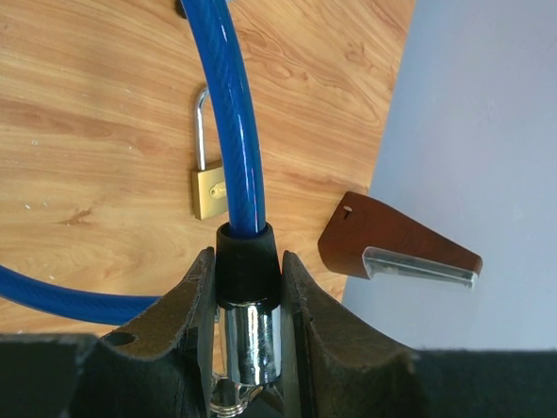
Prompt: Is the spot at (471, 117) more remote from the camera than the spot at (189, 48)? Return JSON.
Response: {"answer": true}

Prompt: From the camera, how far is the spot at (443, 138) (centimetres)? Return JSON.
Response: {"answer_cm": 69.3}

Prompt: Which one is closer to the lens, the spot at (33, 275) or the spot at (478, 172), in this image? Return JSON.
Response: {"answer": "spot at (33, 275)"}

Prompt: Camera-to-spot at (516, 209) range (centimetres)? Return JSON.
Response: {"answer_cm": 63.5}

Prompt: Tell me the distance from the viewpoint to the spot at (183, 166). I need it in centimetres. Return JSON.
Response: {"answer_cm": 34.4}

Prompt: Please compute the straight-line distance between the spot at (478, 172) and the spot at (183, 166). I need it in centimetres. Return JSON.
Response: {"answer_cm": 51.1}

